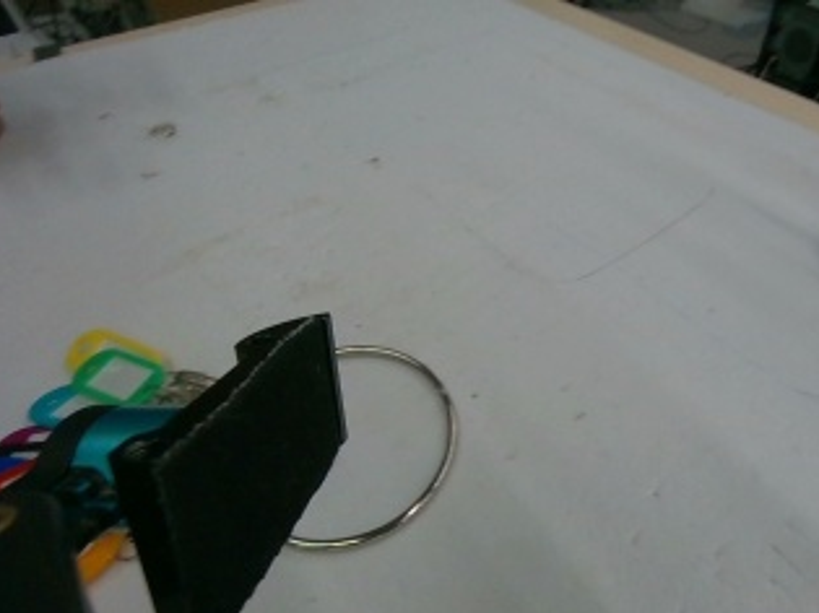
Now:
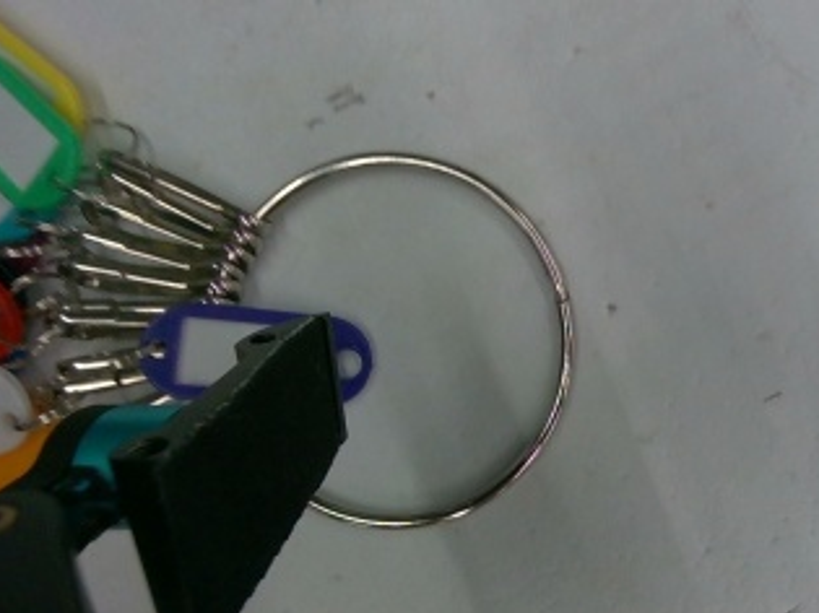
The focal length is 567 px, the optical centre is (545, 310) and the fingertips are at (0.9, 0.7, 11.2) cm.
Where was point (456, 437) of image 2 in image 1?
[390, 481]
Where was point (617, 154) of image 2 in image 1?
[462, 327]
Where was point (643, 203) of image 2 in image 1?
[481, 344]
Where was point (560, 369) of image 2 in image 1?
[449, 430]
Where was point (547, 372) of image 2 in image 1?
[442, 434]
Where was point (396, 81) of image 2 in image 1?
[338, 322]
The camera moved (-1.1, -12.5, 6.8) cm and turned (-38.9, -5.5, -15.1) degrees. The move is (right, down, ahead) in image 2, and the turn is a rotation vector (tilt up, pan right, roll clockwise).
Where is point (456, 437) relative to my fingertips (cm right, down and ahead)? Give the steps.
Same point in image 1: (390, 481)
Lens distortion: small
Corrected for the turn = (390, 481) rotated by (38.9, 5.5, 15.1) degrees = (455, 42)
Parallax in y = 42 - 437 = -395 px
Pixels from centre = 42 - 310 = -268 px
Depth = (focal length × move down - pixels from centre × move ahead) / parallax = (567 × (-12.5) - (-268) × 6.8) / (-395) = (-7087.5 - (-1822.4)) / (-395) = -5265.1 / (-395) = 13.3 cm
Right of the camera = (x - centre x) × depth / focal length = (456 - 545) × 13.3 / 567 = -2.1 cm
Down from the camera = (y - centre y) × depth / focal length = (437 - 310) × 13.3 / 567 = 3.0 cm
From the fingertips = (right, down, depth) - fingertips = (-2.1, 3.0, 13.3) - (0.9, 0.7, 11.2) = (-3.0, 2.3, 2.1) cm
Is that point where the fingertips would close? no
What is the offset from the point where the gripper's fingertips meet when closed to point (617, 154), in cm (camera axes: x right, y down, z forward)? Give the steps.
Same point in image 1: (462, 327)
Lens distortion: small
Corrected for the turn = (462, 327) rotated by (38.9, 5.5, 15.1) degrees = (564, -136)
Parallax in y = -136 - 154 = -290 px
Pixels from centre = -136 - 310 = -446 px
Depth = (focal length × move down - pixels from centre × move ahead) / parallax = (567 × (-12.5) - (-446) × 6.8) / (-290) = (-7087.5 - (-3032.8)) / (-290) = -4054.7 / (-290) = 14.0 cm
Right of the camera = (x - centre x) × depth / focal length = (617 - 545) × 14.0 / 567 = 1.8 cm
Down from the camera = (y - centre y) × depth / focal length = (154 - 310) × 14.0 / 567 = -3.9 cm
From the fingertips = (right, down, depth) - fingertips = (1.8, -3.9, 14.0) - (0.9, 0.7, 11.2) = (0.9, -4.6, 2.8) cm
Is that point where the fingertips would close? no
